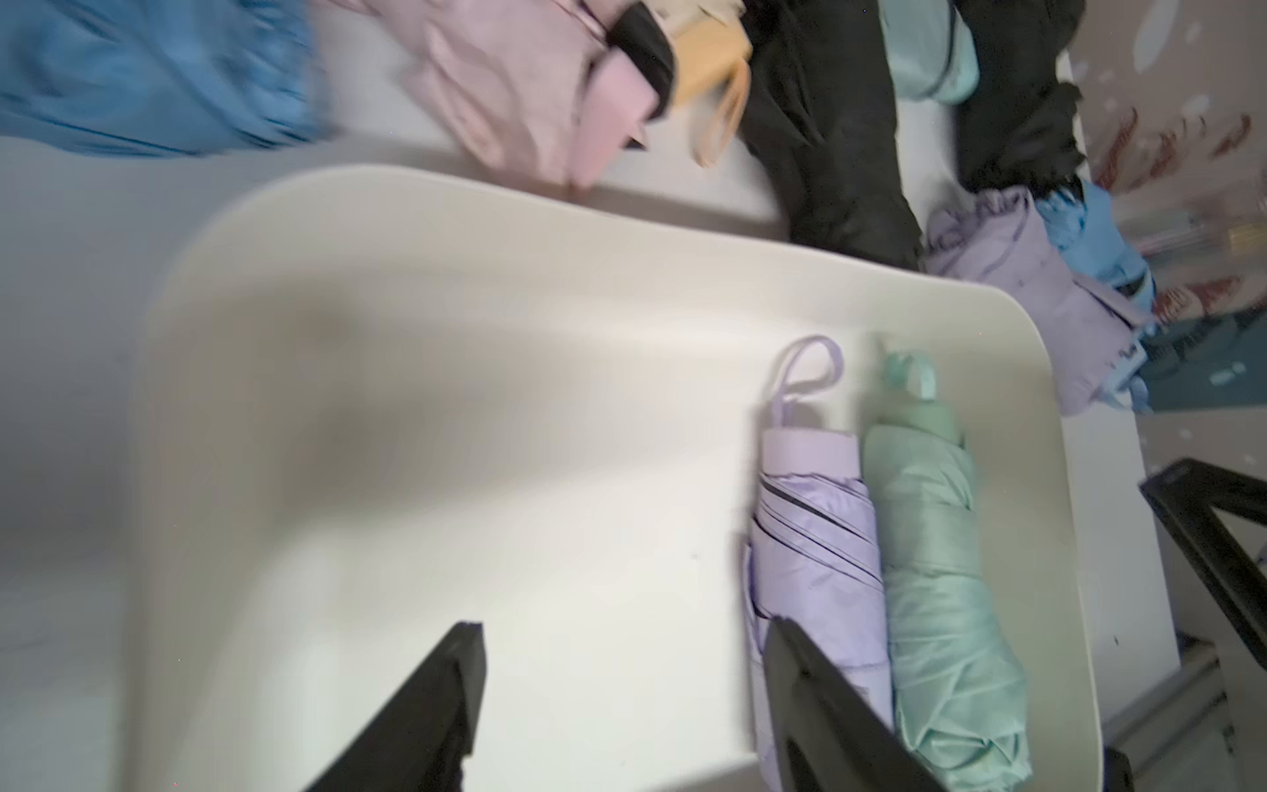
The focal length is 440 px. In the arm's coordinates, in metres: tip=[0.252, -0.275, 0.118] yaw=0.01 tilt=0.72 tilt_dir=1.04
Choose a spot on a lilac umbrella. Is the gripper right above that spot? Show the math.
Lilac umbrella: pixel (815, 547)
Spot straight below the gripper: (523, 545)
Gap right in the image ~ 0.131 m
Gap up in the image ~ -0.005 m
Image right, in the arm's axes = (cos(yaw), sin(yaw)) = (cos(0.01), sin(0.01)) = (1.000, 0.010)
Image up, in the arm's axes = (-sin(yaw), cos(yaw)) = (-0.010, 1.000)
Move = gap right * image right + gap up * image up = 0.131 * (1.000, 0.010) + (-0.005) * (-0.010, 1.000) = (0.131, -0.004) m
Target = tip + move = (0.252, -0.275) + (0.131, -0.004) = (0.383, -0.279) m
Length of the move = sqrt(0.131**2 + (-0.004)**2) = 0.131 m
Lined up (within 0.02 m)? 0.131 >= 0.02, so no
